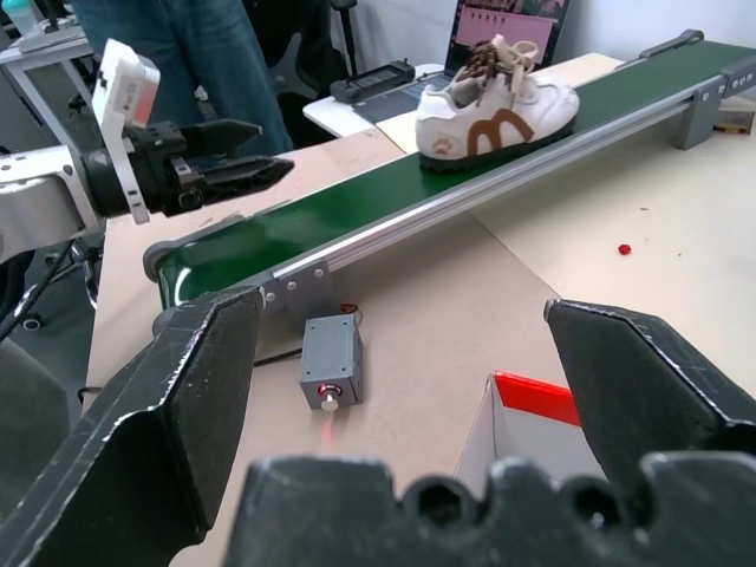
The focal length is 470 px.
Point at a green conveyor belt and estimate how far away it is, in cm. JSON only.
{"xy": [208, 265], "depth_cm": 36.7}
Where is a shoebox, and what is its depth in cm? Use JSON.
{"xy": [526, 419], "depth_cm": 23.2}
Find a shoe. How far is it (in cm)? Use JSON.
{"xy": [497, 111], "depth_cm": 38.6}
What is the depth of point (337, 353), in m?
0.322
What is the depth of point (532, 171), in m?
0.410
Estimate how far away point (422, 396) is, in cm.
32.4
